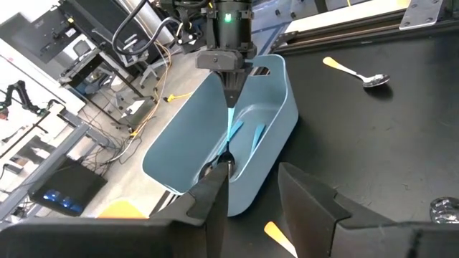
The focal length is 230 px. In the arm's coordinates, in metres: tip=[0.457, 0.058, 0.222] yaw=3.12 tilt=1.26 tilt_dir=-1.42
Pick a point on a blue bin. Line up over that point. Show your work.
Blue bin: pixel (188, 143)
Spot straight below the gripper: below the image
Gap right in the image ~ -0.197 m
Gap up in the image ~ 0.265 m
Image right, in the arm's axes = (cos(yaw), sin(yaw)) = (cos(3.12), sin(3.12)) = (-1.000, 0.022)
Image up, in the arm's axes = (-sin(yaw), cos(yaw)) = (-0.022, -1.000)
Move = gap right * image right + gap up * image up = -0.197 * (-1.000, 0.022) + 0.265 * (-0.022, -1.000) = (0.191, -0.269) m
New position = tip + move = (0.457, 0.058) + (0.191, -0.269) = (0.648, -0.211) m
Distance to move = sqrt(0.191**2 + (-0.269)**2) = 0.330 m
Lined up to begin with (within 0.02 m)? 0.330 >= 0.02, so no
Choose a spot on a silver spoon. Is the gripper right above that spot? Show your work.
Silver spoon: pixel (371, 82)
Spot straight below the gripper: below the image
Gap right in the image ~ 0.145 m
Gap up in the image ~ 0.275 m
Image right, in the arm's axes = (cos(yaw), sin(yaw)) = (cos(3.12), sin(3.12)) = (-1.000, 0.022)
Image up, in the arm's axes = (-sin(yaw), cos(yaw)) = (-0.022, -1.000)
Move = gap right * image right + gap up * image up = 0.145 * (-1.000, 0.022) + 0.275 * (-0.022, -1.000) = (-0.151, -0.272) m
New position = tip + move = (0.457, 0.058) + (-0.151, -0.272) = (0.306, -0.214) m
Distance to move = sqrt((-0.151)**2 + (-0.272)**2) = 0.311 m
Lined up (within 0.02 m)? 0.311 >= 0.02, so no
